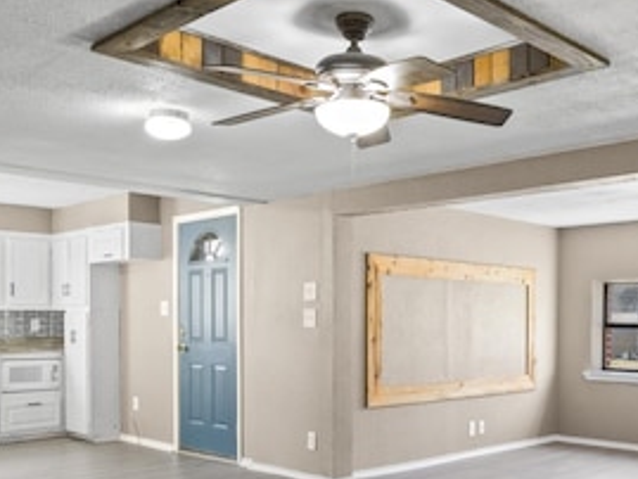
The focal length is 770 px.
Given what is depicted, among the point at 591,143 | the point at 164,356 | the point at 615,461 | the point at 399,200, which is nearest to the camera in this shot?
the point at 591,143

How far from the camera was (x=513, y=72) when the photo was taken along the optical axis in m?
3.15

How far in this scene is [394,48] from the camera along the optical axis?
10.4 feet

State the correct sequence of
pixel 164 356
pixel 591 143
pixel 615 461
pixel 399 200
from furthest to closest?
pixel 164 356 > pixel 615 461 > pixel 399 200 > pixel 591 143

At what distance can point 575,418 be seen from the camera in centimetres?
785

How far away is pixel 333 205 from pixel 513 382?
289 centimetres

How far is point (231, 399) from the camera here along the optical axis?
22.9ft

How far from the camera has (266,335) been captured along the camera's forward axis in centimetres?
667

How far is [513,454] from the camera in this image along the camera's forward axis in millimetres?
7091

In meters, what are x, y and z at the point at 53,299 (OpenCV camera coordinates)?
(-2.89, 0.71, 9.00)

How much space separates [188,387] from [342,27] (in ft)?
17.3

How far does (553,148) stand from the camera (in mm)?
4456

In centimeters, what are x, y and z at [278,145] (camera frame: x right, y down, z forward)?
(-21, -54, 470)

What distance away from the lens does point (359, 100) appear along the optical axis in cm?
288

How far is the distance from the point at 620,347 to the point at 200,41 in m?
6.19

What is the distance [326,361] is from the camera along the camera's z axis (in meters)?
6.05

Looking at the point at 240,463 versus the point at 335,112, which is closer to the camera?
the point at 335,112

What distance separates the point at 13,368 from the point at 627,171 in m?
6.69

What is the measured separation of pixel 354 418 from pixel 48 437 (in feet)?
13.1

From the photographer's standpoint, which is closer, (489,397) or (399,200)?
(399,200)

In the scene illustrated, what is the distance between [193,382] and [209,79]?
4714 mm

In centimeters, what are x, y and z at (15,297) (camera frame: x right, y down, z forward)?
(-322, 67, 880)

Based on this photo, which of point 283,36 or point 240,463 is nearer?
point 283,36
